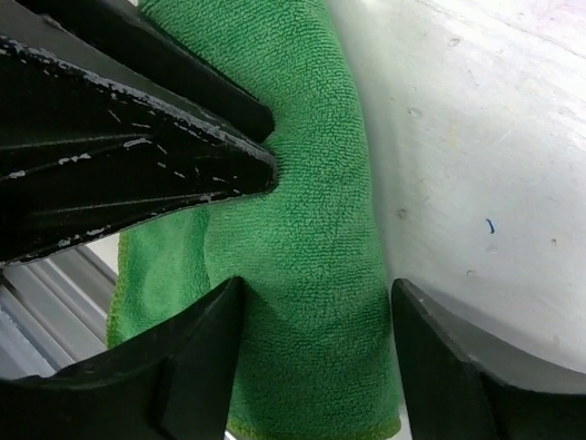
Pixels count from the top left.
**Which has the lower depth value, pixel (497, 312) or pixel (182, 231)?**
pixel (497, 312)

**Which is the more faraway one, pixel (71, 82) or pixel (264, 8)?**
pixel (264, 8)

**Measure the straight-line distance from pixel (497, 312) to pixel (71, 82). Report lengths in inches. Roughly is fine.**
5

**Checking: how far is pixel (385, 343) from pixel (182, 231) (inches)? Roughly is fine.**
3

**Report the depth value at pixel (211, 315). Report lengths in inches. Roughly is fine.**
4

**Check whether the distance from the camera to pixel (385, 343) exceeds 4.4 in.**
yes

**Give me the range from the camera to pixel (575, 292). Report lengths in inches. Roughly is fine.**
5

